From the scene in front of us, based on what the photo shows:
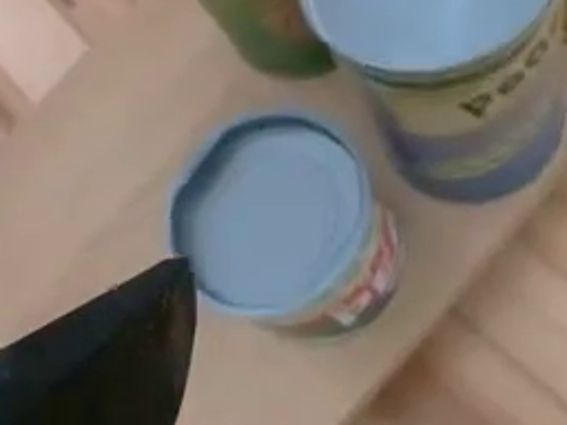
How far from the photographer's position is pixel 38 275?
302 mm

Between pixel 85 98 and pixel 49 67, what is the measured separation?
9.0 centimetres

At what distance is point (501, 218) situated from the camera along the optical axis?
0.801ft

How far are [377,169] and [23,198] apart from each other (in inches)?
6.06

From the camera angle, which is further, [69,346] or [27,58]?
[27,58]

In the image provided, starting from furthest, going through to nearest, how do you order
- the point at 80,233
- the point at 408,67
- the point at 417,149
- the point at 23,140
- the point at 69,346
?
the point at 23,140 → the point at 80,233 → the point at 417,149 → the point at 408,67 → the point at 69,346

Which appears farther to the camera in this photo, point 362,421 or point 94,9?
point 94,9

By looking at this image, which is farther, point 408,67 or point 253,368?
point 253,368

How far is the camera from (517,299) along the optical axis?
0.275 meters

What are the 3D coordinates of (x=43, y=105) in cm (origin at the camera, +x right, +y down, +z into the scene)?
(-10.6, -4.9, 33.1)

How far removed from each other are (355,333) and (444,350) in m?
0.049

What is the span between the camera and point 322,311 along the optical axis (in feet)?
0.696

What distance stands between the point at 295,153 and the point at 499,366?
12.1 cm

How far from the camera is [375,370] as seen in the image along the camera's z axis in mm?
244

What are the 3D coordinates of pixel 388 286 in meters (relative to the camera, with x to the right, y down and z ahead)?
(0.036, 0.024, 0.239)

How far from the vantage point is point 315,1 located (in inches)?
7.08

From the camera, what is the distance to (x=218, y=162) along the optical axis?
0.228 metres

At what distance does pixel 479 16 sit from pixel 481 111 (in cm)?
2.8

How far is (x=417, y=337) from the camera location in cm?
24.4

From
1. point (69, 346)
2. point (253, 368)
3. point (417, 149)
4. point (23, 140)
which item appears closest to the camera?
point (69, 346)

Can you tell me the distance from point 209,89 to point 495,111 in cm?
14.7

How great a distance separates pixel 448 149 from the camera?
0.206 metres

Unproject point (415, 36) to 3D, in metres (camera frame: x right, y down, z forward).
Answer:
(0.032, -0.042, 0.168)
